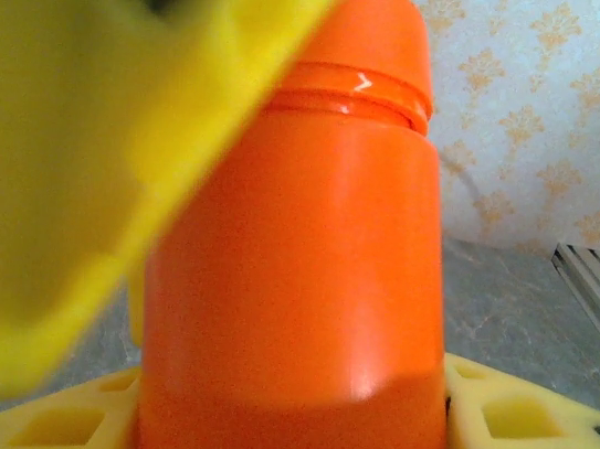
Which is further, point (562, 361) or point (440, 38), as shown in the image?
point (440, 38)

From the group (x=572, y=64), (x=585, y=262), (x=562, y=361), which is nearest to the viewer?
(x=562, y=361)

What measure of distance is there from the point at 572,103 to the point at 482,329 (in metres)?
0.347

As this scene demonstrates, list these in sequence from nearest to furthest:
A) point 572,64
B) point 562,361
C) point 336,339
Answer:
point 336,339 → point 562,361 → point 572,64

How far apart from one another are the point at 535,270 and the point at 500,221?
113 millimetres

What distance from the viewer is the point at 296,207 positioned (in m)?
0.058

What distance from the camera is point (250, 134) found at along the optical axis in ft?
0.191

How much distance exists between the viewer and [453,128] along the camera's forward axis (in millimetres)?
609

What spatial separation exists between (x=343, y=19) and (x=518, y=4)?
59.8 centimetres

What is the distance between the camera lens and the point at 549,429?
0.062 m

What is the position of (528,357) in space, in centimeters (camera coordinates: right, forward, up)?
(20.7, 39.7, -12.1)

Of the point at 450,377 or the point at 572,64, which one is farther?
the point at 572,64

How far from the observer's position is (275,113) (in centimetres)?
5.9

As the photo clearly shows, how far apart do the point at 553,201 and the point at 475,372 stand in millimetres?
639

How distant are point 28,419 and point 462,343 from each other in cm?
39.5

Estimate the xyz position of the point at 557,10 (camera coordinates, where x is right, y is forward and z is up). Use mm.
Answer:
(317, 532, 264)

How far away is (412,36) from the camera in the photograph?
6.8cm

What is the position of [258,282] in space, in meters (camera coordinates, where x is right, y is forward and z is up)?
(-0.006, 0.057, -0.008)

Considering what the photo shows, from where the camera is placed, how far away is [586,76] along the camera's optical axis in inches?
21.81

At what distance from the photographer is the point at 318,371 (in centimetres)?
5.6

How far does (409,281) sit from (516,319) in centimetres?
44.8

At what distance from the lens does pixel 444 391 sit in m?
0.070
